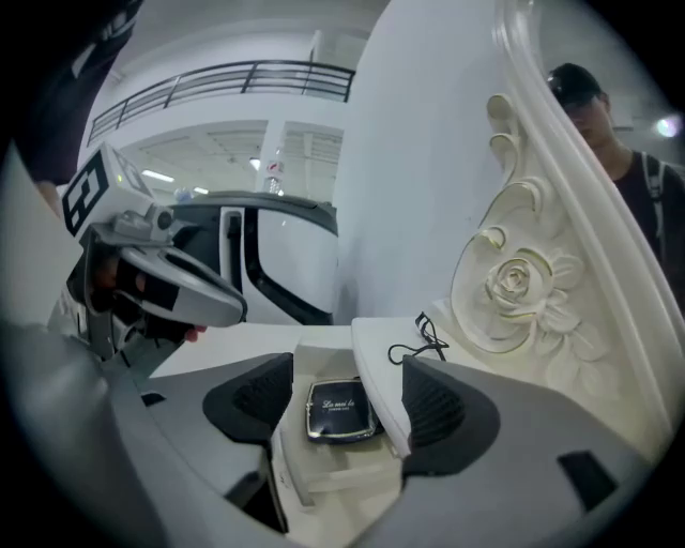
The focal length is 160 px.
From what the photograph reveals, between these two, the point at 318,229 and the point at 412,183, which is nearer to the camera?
the point at 412,183

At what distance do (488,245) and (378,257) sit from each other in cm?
38.3

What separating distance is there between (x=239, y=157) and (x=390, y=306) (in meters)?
4.07

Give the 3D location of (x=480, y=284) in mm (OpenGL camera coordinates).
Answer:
(149, -8, -150)

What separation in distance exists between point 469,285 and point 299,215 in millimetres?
443

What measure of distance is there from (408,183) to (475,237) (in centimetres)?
27.3

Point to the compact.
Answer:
[338,410]

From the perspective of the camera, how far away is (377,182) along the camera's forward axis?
1.852 ft

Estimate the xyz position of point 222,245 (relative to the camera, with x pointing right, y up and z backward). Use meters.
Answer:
(-0.352, 0.089, -0.390)

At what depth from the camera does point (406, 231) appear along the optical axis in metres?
0.37

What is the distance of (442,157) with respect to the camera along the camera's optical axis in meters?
0.24

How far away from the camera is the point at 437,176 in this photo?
26.4cm

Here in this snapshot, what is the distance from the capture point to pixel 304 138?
1969 millimetres

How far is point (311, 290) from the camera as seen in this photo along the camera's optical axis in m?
0.53

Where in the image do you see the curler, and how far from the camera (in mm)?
(429, 344), 159 mm

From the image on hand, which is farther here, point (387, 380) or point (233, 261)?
point (233, 261)

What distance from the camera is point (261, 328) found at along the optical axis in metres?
0.32

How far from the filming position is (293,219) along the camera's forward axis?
44.2 cm

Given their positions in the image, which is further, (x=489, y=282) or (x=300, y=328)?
(x=300, y=328)
